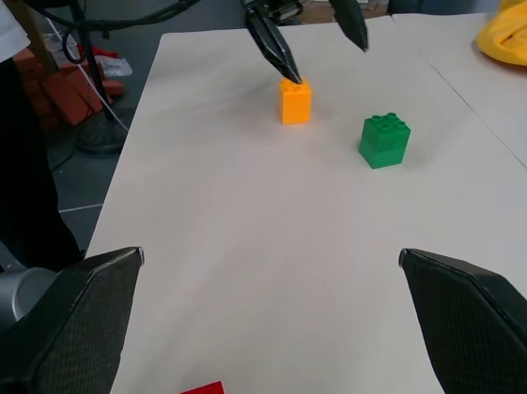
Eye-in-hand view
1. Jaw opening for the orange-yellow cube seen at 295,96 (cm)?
I'd say 3.3 centimeters.
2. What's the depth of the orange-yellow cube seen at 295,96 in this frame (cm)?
Approximately 38.2 centimeters.
